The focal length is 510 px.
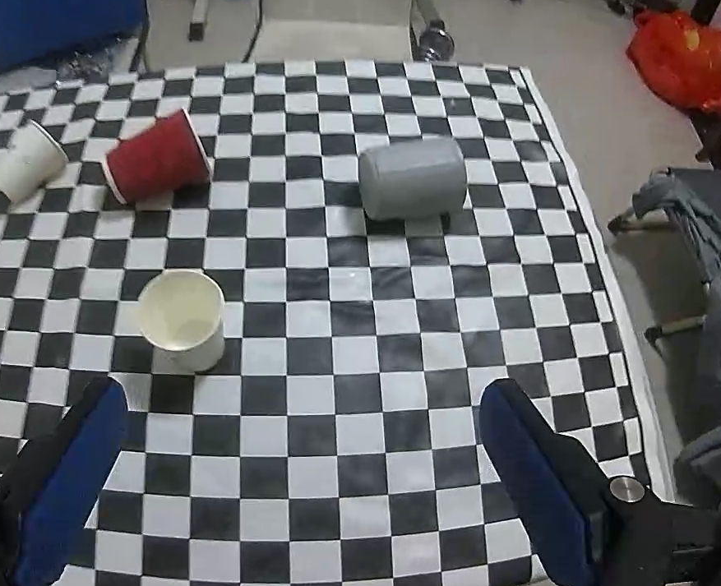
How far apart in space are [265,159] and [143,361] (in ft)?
0.939

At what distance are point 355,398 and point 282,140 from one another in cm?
33.9

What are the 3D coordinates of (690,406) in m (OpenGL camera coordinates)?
(1.024, -0.368, -1.301)

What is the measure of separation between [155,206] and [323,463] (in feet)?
1.135

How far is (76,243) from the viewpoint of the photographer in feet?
1.695

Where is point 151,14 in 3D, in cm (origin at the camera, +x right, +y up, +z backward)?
(-91.9, 124.8, -188.9)

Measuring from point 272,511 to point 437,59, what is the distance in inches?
68.39

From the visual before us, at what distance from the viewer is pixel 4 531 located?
2.56 inches

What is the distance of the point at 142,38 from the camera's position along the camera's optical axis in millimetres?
1176

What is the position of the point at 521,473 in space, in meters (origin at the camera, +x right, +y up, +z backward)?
(0.036, -0.040, -0.102)

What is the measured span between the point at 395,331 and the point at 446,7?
7.011 ft

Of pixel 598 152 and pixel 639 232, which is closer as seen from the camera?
pixel 639 232

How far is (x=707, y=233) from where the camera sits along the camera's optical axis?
125.7 cm

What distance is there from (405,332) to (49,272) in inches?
15.76

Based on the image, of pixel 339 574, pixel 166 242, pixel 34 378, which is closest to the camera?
pixel 339 574

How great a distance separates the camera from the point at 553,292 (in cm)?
56.1

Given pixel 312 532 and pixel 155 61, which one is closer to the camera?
pixel 312 532

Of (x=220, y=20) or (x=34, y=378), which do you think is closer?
(x=34, y=378)

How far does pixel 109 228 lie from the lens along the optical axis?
0.532 metres

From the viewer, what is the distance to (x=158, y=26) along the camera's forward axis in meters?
1.836

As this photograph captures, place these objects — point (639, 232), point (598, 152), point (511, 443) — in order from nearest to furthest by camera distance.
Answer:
point (511, 443) < point (639, 232) < point (598, 152)

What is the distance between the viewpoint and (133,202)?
21.72 inches

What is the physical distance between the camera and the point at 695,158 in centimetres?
185.7
